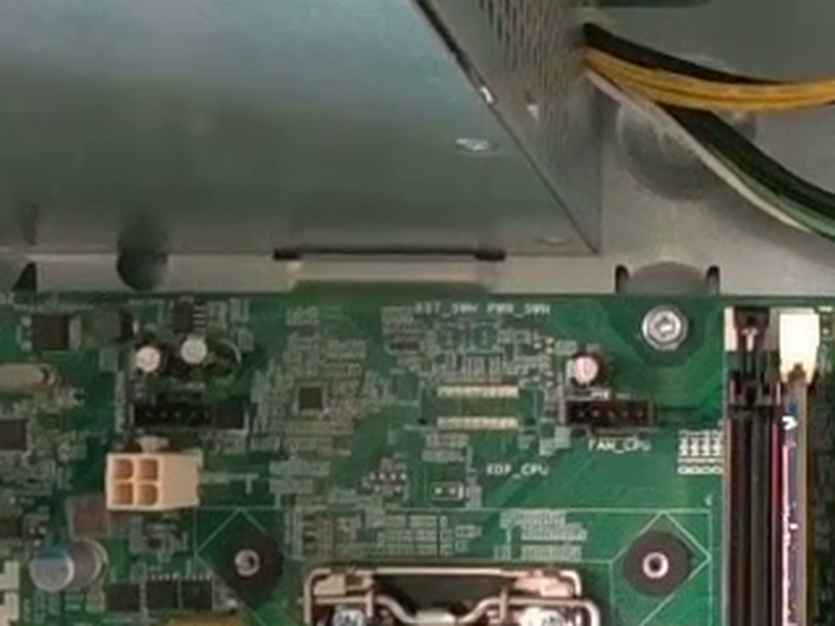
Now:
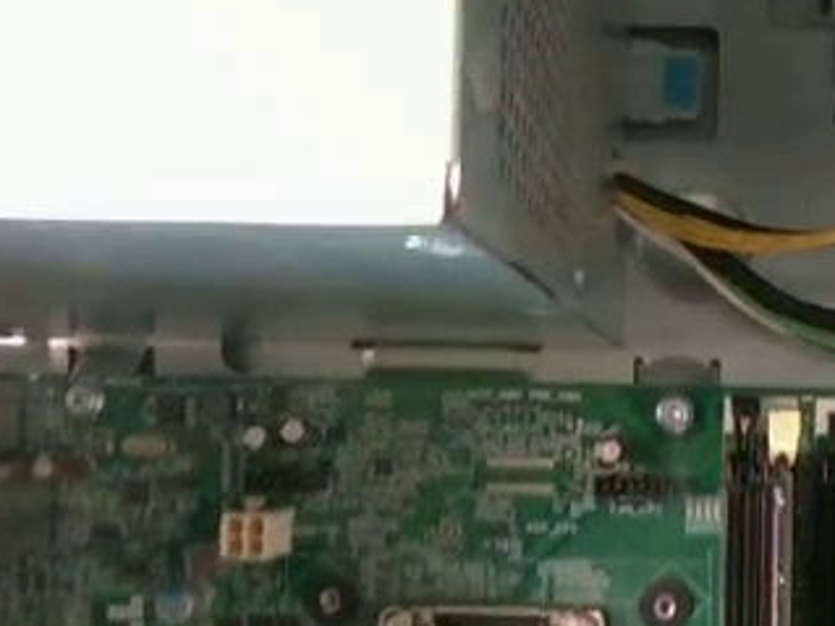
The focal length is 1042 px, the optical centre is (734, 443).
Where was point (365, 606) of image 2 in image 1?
[290, 569]
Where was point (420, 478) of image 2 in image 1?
[355, 411]
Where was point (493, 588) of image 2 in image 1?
[446, 544]
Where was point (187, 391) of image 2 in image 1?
[70, 310]
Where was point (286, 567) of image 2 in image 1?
[193, 523]
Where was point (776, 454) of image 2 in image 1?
[790, 368]
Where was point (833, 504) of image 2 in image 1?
out of view
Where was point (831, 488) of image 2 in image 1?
out of view
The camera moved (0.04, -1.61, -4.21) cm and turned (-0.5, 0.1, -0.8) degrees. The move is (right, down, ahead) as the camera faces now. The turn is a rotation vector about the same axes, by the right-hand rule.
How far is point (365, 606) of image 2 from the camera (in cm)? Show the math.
In image 1: (290, 569)
Lens distortion: small
With the camera's turn undone = (290, 569) rotated by (0.5, -0.1, 0.8) degrees = (287, 554)
Parallax in x = 287 − 365 = -78 px
Pixels from centre = 287 − 734 = -447 px
Depth = (focal length × move right − pixels from centre × move ahead) ÷ parallax = (1042 × 0.04 − (-447) × (-4.21)) ÷ (-78) = (41.68 − 1881.87) ÷ (-78) = -1840.19 ÷ (-78) = 23.6 cm
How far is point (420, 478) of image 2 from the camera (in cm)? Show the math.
In image 1: (355, 411)
Lens distortion: small
With the camera's turn undone = (355, 411) rotated by (0.5, -0.1, 0.8) degrees = (353, 397)
Parallax in y = 397 − 478 = -81 px
Pixels from centre = 397 − 443 = -46 px
Depth = (focal length × move down − pixels from centre × move ahead) ÷ parallax = (1042 × (-1.61) − (-46) × (-4.21)) ÷ (-81) = (-1677.62 − 193.66) ÷ (-81) = -1871.28 ÷ (-81) = 23.1 cm
